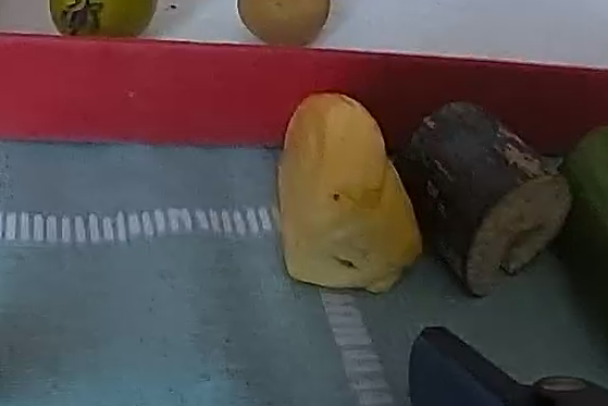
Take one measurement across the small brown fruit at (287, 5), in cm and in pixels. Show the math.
Actual span ~ 3.1 cm
Opposite edges: (237, 5), (331, 5)
Span in pixels = 331 - 237 = 94 px
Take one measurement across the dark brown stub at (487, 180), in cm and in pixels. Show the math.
Actual span ~ 3.3 cm
Opposite edges: (424, 233), (529, 146)
Span in pixels = sqrt((529 - 424)**2 + (233 - 146)**2) = 136 px
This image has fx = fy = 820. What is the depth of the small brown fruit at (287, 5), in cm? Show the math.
Depth = focal length * actual span / span in pixels = 820 * 3.1 / 94 = 27.0 cm
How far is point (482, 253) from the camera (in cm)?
18.1
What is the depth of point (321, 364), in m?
0.170
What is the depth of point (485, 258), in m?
0.183
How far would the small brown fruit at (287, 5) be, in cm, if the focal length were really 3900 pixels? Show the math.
Depth = focal length * actual span / span in pixels = 3900 * 3.1 / 94 = 128.6 cm
